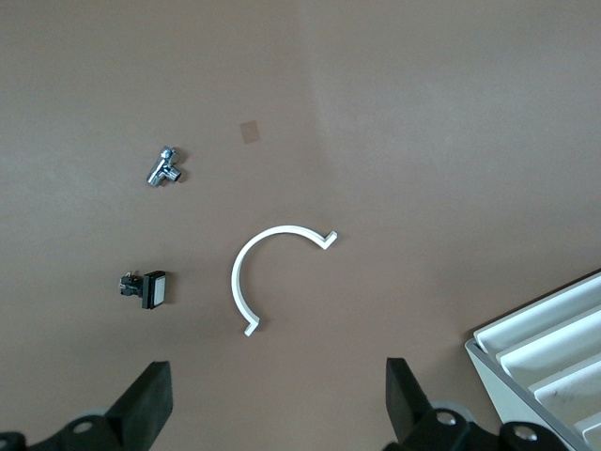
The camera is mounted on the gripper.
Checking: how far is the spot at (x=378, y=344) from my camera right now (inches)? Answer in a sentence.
The image puts the spot at (x=378, y=344) at a depth of 22.0 inches.
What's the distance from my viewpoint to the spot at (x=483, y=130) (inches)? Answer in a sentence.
The spot at (x=483, y=130) lies at roughly 20.7 inches from the camera.
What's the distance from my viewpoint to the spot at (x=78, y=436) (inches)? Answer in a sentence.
The z-distance from the camera to the spot at (x=78, y=436) is 3.9 inches.
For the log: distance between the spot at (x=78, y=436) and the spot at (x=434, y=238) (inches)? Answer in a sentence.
The actual distance between the spot at (x=78, y=436) and the spot at (x=434, y=238) is close to 20.2 inches.
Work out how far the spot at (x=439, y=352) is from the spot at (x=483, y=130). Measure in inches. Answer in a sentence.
A straight line from the spot at (x=439, y=352) to the spot at (x=483, y=130) would be 13.4 inches long.
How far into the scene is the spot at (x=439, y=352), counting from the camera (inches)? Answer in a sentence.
Looking through the camera, the spot at (x=439, y=352) is about 22.0 inches away.
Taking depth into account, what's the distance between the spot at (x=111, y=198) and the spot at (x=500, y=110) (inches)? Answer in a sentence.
From the spot at (x=111, y=198) to the spot at (x=500, y=110) it is 22.9 inches.
